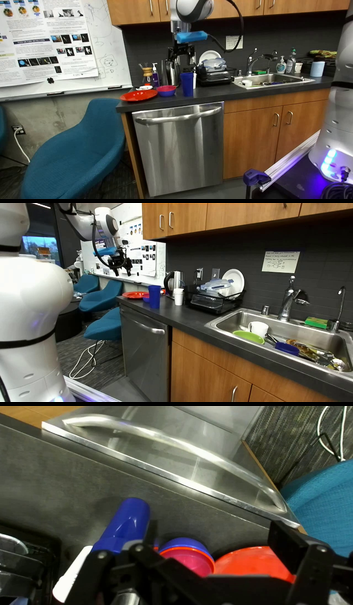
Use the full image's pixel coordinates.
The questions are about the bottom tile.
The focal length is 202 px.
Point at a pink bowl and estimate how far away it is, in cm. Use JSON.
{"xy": [190, 560], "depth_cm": 41.4}
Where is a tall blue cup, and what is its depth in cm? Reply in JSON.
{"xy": [128, 519], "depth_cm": 35.2}
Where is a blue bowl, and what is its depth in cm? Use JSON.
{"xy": [185, 542], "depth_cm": 41.3}
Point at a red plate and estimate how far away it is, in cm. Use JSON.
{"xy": [250, 560], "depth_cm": 45.3}
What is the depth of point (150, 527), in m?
0.441
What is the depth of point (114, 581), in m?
0.107
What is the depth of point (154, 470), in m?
0.405
